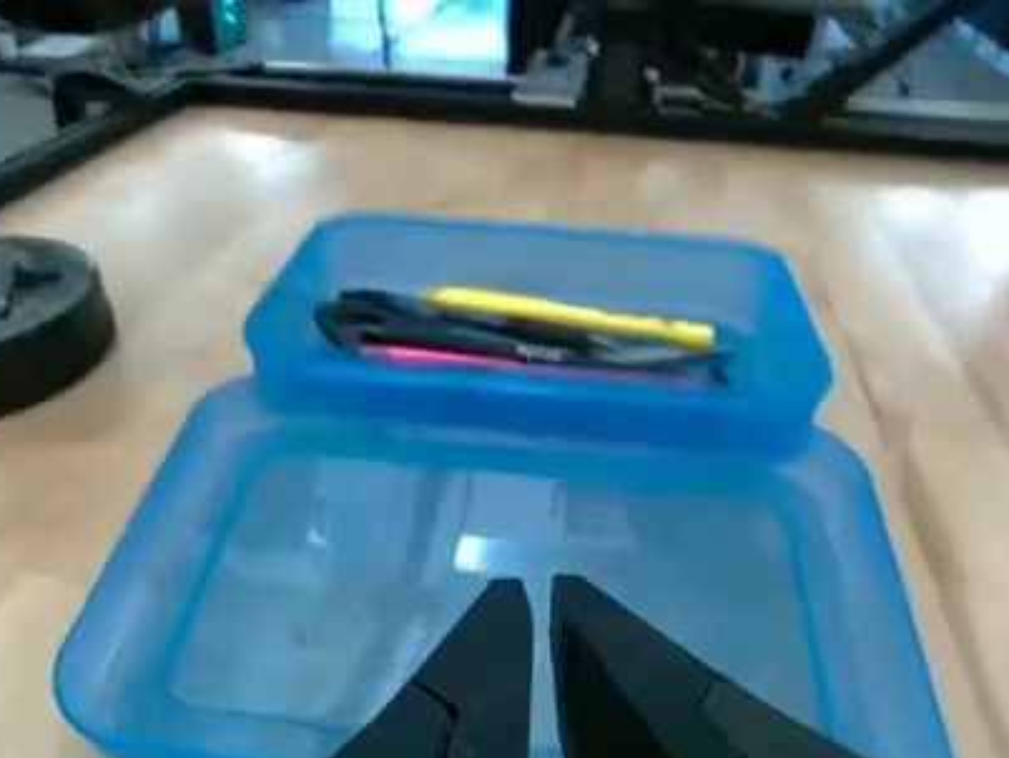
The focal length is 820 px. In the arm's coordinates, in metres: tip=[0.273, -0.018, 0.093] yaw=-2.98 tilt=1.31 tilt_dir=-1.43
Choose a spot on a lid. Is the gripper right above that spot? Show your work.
Lid: at (397, 583)
Spot straight below the gripper: below the image
Gap right in the image ≈ -0.023 m
Gap up in the image ≈ 0.111 m
Image right, in the arm's axes = (cos(yaw), sin(yaw)) = (cos(-2.98), sin(-2.98)) = (-0.987, -0.161)
Image up, in the arm's axes = (-sin(yaw), cos(yaw)) = (0.161, -0.987)
Move = gap right × image right + gap up × image up = -0.023 × (-0.987, -0.161) + 0.111 × (0.161, -0.987) = (0.041, -0.106) m
Target = tip + move = (0.273, -0.018) + (0.041, -0.106) = (0.314, -0.124) m
Length of the move = √(0.041² + (-0.106)²) = 0.114 m
Lined up (within 0.02 m)? 0.114 ≥ 0.02, so no
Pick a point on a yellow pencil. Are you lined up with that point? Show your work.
Yellow pencil: at (573, 312)
Spot straight below the gripper: below the image
Gap right in the image ≈ 0.045 m
Gap up in the image ≈ 0.247 m
Image right, in the arm's axes = (cos(yaw), sin(yaw)) = (cos(-2.98), sin(-2.98)) = (-0.987, -0.161)
Image up, in the arm's axes = (-sin(yaw), cos(yaw)) = (0.161, -0.987)
Move = gap right × image right + gap up × image up = 0.045 × (-0.987, -0.161) + 0.247 × (0.161, -0.987) = (-0.005, -0.251) m
Target = tip + move = (0.273, -0.018) + (-0.005, -0.251) = (0.268, -0.269) m
Length of the move = √((-0.005)² + (-0.251)²) = 0.251 m
Lined up (within 0.02 m)? 0.251 ≥ 0.02, so no
